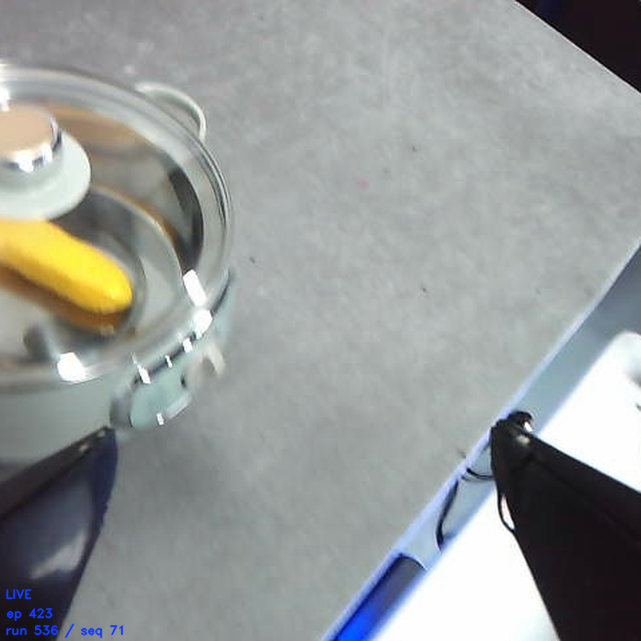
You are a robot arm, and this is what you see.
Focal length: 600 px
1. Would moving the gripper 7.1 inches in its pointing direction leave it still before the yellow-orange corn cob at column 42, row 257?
yes
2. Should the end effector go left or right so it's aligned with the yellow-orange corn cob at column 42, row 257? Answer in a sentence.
From the hand's current position, the yellow-orange corn cob at column 42, row 257 is to the left.
